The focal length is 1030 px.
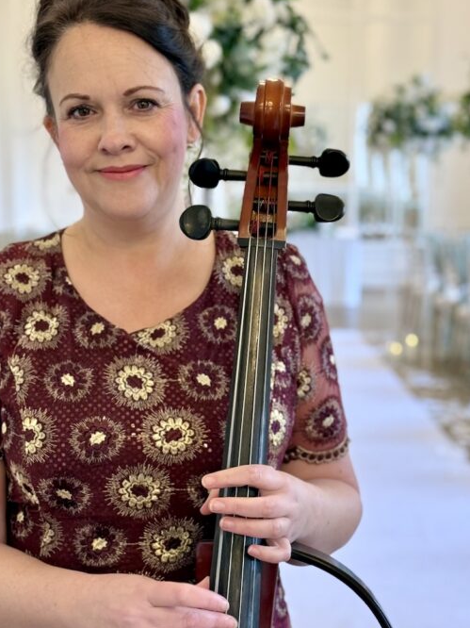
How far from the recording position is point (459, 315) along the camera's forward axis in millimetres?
7817

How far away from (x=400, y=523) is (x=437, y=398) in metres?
2.66

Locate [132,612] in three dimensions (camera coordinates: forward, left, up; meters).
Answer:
(0.88, 0.09, -0.25)

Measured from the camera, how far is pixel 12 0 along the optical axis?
1299cm

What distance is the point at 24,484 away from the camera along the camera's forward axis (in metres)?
1.08

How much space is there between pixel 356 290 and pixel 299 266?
1048 centimetres

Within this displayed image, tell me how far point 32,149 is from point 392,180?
5.10 m

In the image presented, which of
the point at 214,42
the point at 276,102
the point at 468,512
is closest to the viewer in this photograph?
the point at 276,102

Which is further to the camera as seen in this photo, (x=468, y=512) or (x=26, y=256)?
(x=468, y=512)

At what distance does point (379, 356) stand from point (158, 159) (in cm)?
743

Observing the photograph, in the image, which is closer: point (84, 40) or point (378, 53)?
point (84, 40)

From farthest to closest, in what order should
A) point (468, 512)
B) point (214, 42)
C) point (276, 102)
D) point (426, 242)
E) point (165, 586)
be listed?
point (426, 242), point (468, 512), point (214, 42), point (276, 102), point (165, 586)

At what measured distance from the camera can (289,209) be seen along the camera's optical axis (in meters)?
1.09

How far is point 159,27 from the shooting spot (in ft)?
3.58

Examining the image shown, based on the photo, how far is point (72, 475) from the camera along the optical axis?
3.52ft

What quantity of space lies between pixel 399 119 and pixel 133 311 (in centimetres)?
1036

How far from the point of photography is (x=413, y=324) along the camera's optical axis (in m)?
10.1

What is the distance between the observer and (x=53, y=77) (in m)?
1.10

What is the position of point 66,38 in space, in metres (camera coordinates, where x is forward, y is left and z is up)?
(1.08, 0.18, 0.29)

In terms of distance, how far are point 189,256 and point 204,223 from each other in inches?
8.0

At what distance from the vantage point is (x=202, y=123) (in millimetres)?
1241

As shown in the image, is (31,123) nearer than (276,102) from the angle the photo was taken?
No

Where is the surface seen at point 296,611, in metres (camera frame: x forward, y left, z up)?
(3.34, -0.20, -0.96)
